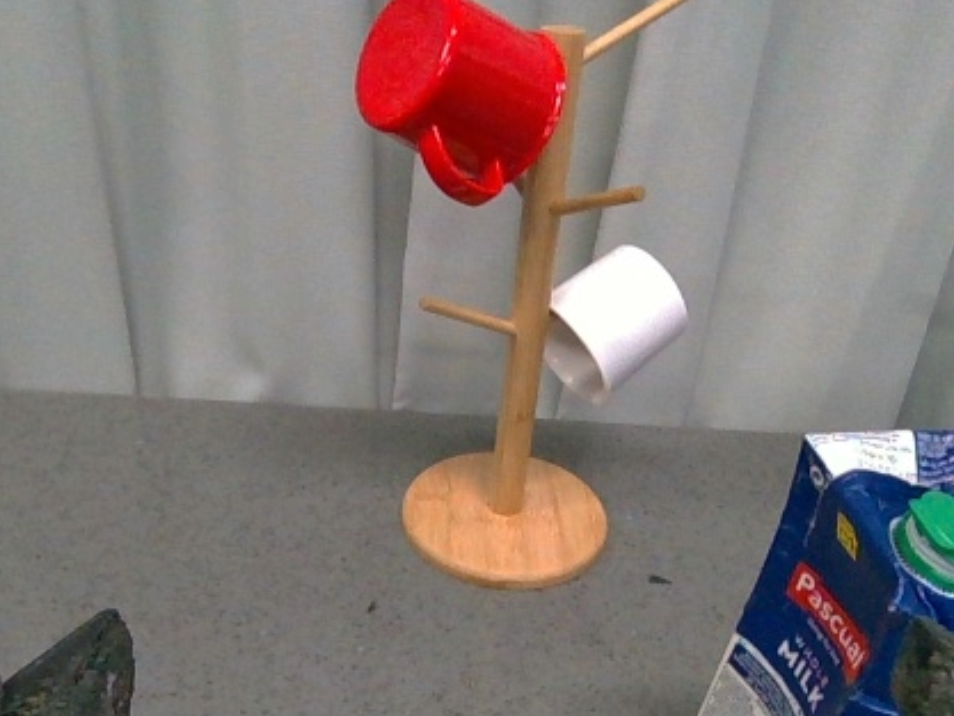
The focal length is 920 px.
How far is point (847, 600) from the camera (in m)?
0.292
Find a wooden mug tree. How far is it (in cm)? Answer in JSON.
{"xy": [515, 374], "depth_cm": 51.5}
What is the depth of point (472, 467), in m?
0.611
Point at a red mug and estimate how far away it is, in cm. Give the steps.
Position in the image: (458, 83)
Endpoints: (363, 46), (548, 142)
Apparent size = sqrt((548 - 363)**2 + (142 - 46)**2) = 208 px
True size ~ 9.3 cm
Depth = focal length * true size / apparent size = 920 * 9.3 / 208 = 41.1 cm
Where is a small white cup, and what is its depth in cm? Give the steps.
Position in the image: (618, 321)
Endpoints: (572, 274), (644, 365)
Apparent size = sqrt((644 - 572)**2 + (365 - 274)**2) = 116 px
True size ~ 6.5 cm
Depth = focal length * true size / apparent size = 920 * 6.5 / 116 = 51.6 cm
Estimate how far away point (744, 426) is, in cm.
70.6
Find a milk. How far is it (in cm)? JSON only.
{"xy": [847, 705], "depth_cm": 28.0}
